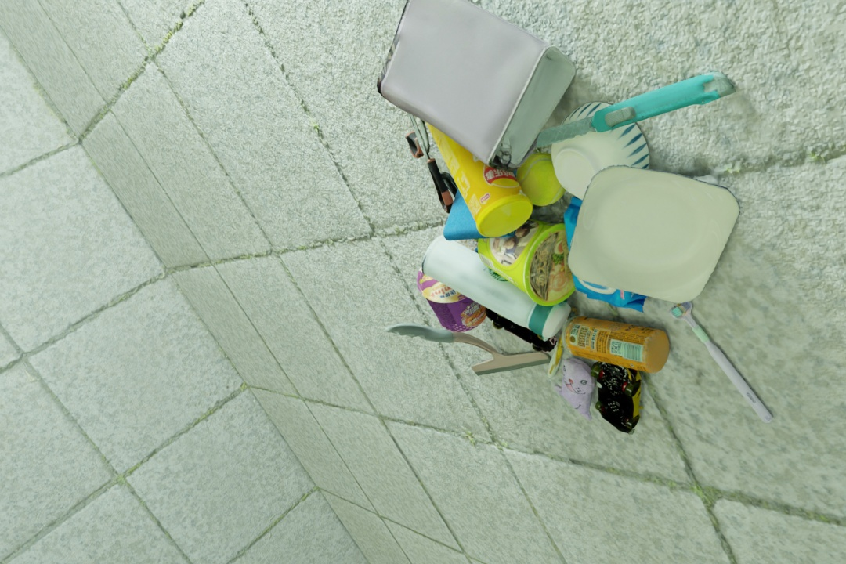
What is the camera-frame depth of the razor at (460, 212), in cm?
107.2
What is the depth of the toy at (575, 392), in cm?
111.8
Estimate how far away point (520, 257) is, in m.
0.911
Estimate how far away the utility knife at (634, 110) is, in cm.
74.0
